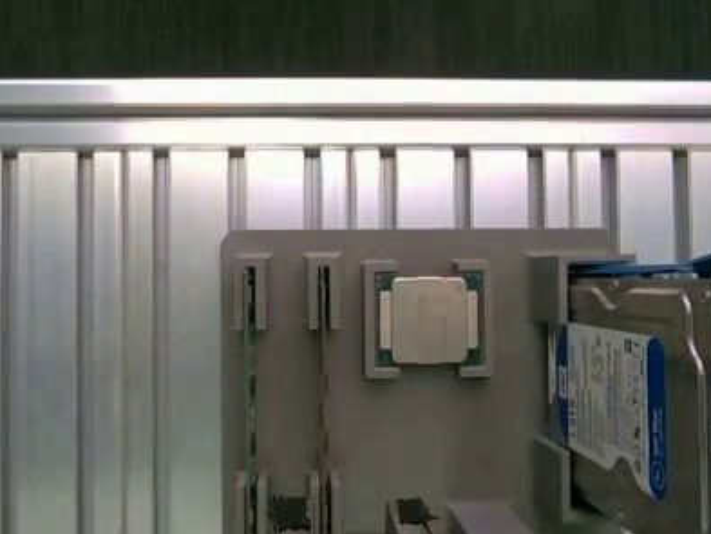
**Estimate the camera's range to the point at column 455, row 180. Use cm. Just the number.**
38.5

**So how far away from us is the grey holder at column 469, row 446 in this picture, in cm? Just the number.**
37.3

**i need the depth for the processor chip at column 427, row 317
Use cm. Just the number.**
35.8

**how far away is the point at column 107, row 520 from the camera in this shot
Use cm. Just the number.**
36.3

